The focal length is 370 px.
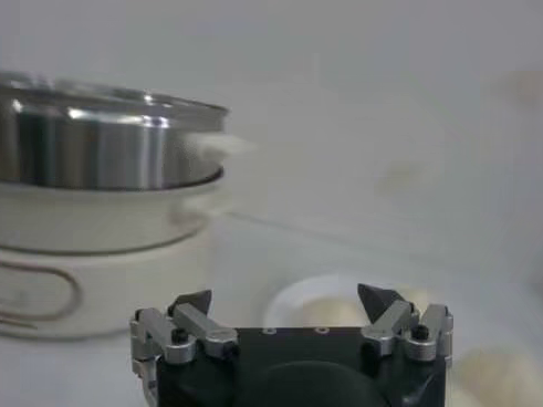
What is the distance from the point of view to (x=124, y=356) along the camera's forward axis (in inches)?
12.42

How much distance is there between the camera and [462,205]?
0.625 meters

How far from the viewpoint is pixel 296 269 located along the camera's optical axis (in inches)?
24.26

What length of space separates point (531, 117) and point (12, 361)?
0.727 meters

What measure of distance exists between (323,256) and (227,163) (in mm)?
257

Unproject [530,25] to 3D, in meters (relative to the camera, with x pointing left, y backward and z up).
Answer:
(-0.390, -0.550, 0.267)

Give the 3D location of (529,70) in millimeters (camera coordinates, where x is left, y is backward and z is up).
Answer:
(-398, -562, 206)

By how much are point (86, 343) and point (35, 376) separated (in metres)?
0.048

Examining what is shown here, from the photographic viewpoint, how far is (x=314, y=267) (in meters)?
0.659

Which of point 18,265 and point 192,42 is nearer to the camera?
point 18,265

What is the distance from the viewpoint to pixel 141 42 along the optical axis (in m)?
0.728

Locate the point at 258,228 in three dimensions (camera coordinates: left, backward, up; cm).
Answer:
(2.6, -70.3, -4.8)

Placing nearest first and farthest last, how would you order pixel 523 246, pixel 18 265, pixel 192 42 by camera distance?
1. pixel 18 265
2. pixel 523 246
3. pixel 192 42

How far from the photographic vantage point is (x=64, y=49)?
2.506 feet

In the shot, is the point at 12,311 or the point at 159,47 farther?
the point at 159,47

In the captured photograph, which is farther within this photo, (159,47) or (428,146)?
(159,47)

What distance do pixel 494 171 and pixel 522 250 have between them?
14.6cm

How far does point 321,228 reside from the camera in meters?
0.689

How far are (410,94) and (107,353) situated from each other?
569 millimetres

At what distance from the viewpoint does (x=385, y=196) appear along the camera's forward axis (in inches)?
25.63

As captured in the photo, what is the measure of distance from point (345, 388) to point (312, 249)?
1.906ft

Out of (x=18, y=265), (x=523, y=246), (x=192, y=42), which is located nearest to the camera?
(x=18, y=265)

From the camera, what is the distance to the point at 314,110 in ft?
2.127
